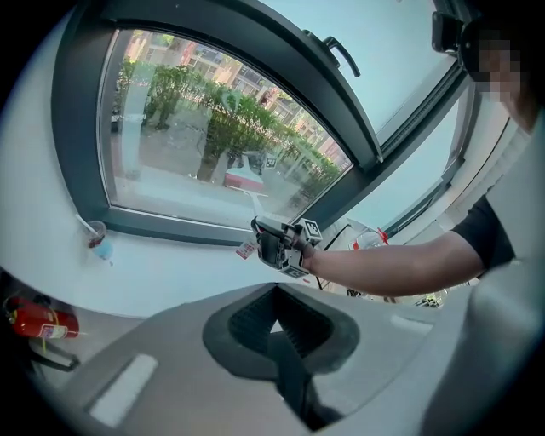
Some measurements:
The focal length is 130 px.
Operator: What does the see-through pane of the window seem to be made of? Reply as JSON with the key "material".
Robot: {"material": "glass"}
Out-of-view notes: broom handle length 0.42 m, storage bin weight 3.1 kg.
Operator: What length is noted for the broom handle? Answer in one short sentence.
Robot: The broom handle is noted as 0.42 m long.
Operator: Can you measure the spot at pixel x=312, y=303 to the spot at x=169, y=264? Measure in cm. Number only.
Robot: 52.9
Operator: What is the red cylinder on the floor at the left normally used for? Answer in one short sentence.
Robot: It is used for putting out small fires.
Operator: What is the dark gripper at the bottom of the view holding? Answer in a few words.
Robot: Nothing, it's empty.
